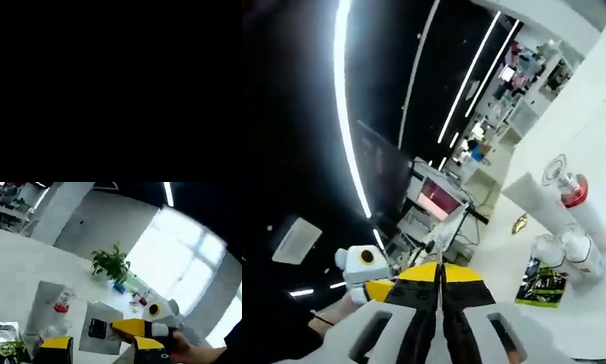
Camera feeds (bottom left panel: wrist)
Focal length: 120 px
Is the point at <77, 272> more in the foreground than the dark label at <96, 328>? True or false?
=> false
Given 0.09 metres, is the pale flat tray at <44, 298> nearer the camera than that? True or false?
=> false
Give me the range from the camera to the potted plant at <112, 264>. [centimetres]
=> 105.3
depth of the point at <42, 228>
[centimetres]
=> 237.1
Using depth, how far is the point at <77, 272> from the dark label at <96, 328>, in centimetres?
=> 89.3
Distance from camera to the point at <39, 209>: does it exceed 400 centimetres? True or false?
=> false
